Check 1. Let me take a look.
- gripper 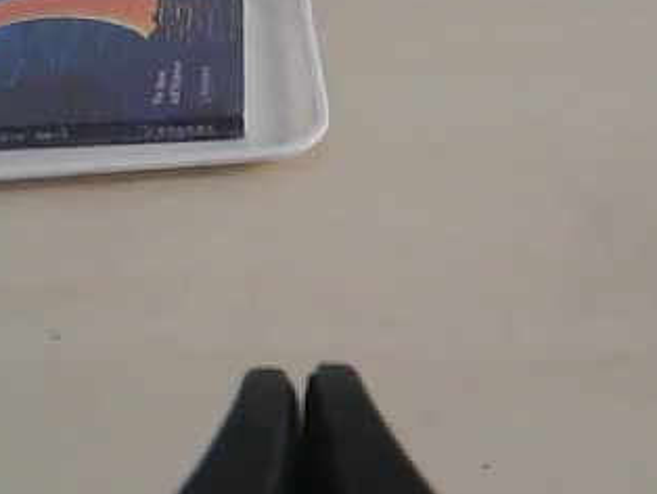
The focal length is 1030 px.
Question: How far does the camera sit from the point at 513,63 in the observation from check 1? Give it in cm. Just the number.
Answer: 53.5

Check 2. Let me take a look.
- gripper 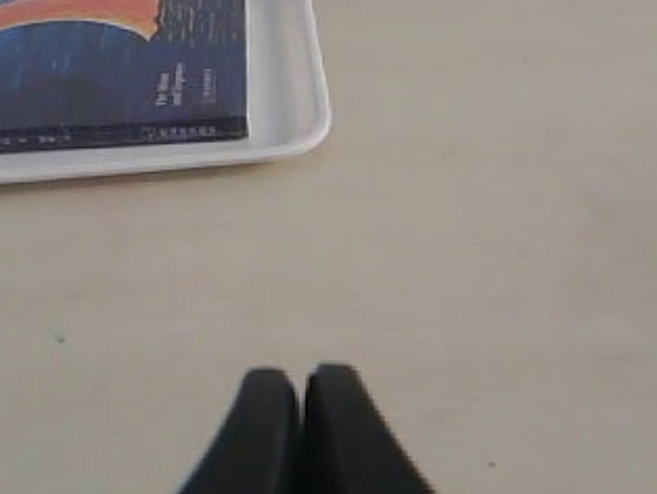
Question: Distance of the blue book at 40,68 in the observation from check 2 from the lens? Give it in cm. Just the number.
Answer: 51.5

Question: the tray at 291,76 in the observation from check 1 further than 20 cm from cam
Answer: Yep

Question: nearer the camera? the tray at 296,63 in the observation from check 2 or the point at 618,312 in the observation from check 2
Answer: point at 618,312 in the observation from check 2

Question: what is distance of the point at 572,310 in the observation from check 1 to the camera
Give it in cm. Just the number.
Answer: 39.2

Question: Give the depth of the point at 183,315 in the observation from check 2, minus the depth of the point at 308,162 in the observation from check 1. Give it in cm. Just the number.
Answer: -7.4

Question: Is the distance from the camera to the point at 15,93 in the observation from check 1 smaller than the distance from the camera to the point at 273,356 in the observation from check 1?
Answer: Nope

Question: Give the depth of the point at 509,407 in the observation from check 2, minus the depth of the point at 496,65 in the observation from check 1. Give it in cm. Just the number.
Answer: -18.0

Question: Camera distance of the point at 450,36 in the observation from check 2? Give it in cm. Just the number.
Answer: 55.8

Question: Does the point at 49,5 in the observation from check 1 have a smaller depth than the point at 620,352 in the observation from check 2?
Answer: Nope

